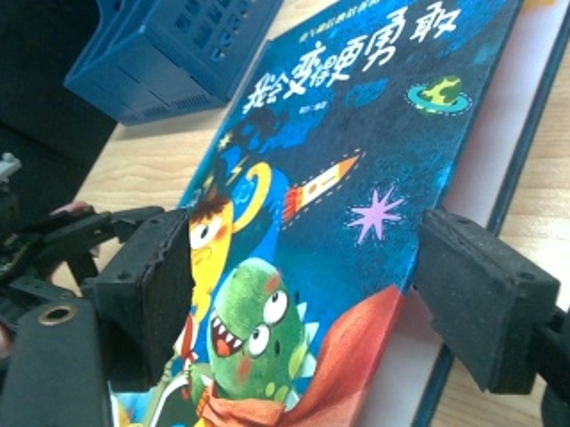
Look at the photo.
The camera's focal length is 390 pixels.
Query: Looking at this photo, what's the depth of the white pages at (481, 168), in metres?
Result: Approximately 0.154 m
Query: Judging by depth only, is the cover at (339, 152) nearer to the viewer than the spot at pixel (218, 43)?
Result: Yes
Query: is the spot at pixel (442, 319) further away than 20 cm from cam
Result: No
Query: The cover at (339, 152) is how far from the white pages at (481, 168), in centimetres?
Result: Approximately 5.8 cm
